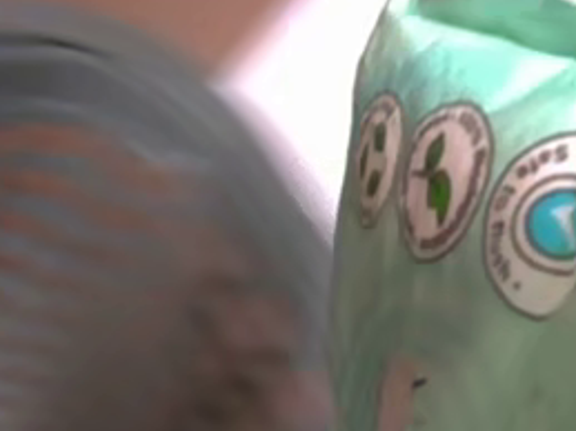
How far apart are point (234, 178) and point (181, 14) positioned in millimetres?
257

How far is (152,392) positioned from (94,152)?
101mm

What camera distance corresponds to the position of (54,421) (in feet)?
1.136

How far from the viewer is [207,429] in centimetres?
30.2

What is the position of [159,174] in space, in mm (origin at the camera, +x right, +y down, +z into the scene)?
(-46, -15, 286)

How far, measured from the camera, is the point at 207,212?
0.927ft

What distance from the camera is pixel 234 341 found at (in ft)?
0.941

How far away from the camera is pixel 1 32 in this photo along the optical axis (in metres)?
0.241

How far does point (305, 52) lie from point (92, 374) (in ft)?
1.085

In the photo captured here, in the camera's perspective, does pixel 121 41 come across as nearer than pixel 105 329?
Yes

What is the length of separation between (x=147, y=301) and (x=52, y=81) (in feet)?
0.301

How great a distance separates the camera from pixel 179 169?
283 millimetres

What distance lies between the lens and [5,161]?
28.1 cm

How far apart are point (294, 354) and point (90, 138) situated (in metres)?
0.107

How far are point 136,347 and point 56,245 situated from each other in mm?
51

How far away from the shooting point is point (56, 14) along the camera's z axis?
260 mm

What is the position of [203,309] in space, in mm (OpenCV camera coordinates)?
(-31, 37, 292)

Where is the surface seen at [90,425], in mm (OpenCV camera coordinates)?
(-85, 93, 335)

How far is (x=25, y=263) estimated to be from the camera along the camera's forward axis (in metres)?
0.318
